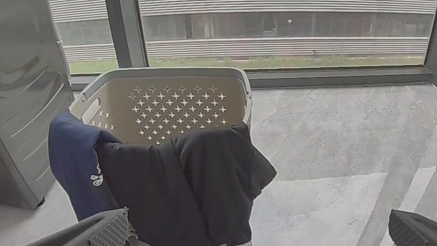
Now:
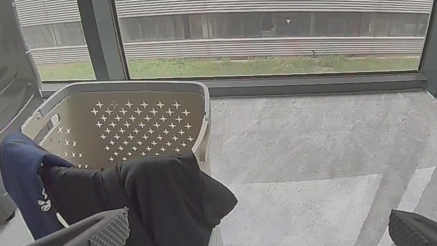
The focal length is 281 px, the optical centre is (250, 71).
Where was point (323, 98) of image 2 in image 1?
[336, 90]
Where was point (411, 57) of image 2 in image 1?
[413, 55]
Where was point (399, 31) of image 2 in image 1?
[400, 32]
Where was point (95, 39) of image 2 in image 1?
[121, 34]
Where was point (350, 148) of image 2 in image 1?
[364, 134]
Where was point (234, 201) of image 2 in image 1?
[274, 173]
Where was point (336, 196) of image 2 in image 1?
[355, 176]
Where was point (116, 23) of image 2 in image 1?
[138, 19]
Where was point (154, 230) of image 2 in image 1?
[204, 198]
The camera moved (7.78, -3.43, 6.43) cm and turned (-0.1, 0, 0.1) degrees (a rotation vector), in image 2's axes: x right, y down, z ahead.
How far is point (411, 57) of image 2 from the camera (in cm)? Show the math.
In image 1: (413, 55)
Lens distortion: too large to triangulate
Depth by eye ≈ 127.7 cm
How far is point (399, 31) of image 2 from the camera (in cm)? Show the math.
In image 1: (400, 32)
Lens distortion: too large to triangulate
Depth by eye ≈ 121.1 cm
